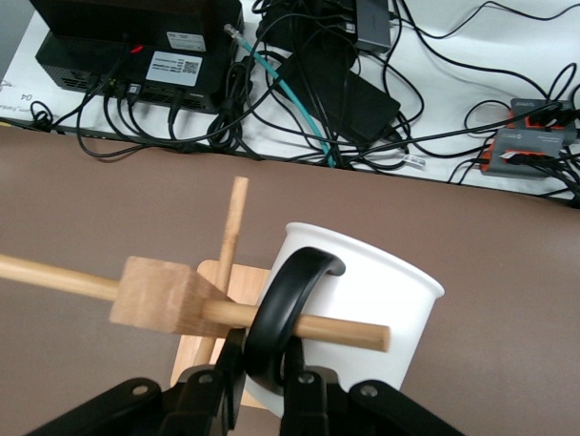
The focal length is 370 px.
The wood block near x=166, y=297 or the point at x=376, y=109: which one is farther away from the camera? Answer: The point at x=376, y=109
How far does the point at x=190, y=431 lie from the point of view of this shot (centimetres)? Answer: 8.6cm
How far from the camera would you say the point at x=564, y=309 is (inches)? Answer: 18.9in
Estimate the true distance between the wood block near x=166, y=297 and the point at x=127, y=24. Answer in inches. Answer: 19.5in
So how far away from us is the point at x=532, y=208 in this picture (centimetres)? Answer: 52.6cm
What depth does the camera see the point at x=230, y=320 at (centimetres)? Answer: 15.9cm
